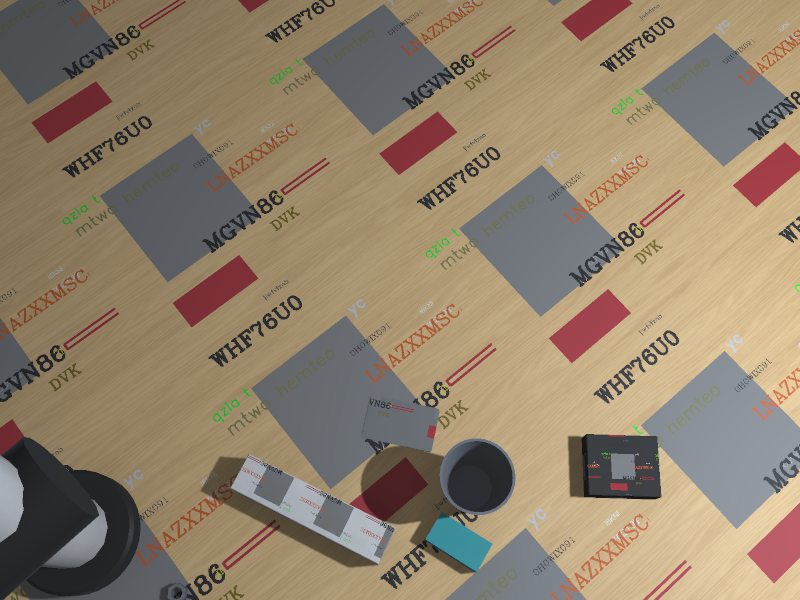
depth from camera for the block at (458, 542)
(Unit: cm)
=> 97.5 centimetres or so.
What is the distance between the camera and the box at (621, 466), in cm?
=> 100.0 centimetres or so.
Judge whether the spot at pixel (153, 496) lies more than 60 centimetres away from the camera.
=> yes
How far into the scene is the card at (401, 423), counting from the camera, in cm?
=> About 104.0 centimetres from the camera.
The spot at pixel (117, 1) and the spot at pixel (364, 535): which one is nearer to the camera?
=> Should be the spot at pixel (364, 535).
distance camera the spot at pixel (661, 441)
(Unit: cm)
=> Estimated at 103.8 centimetres.
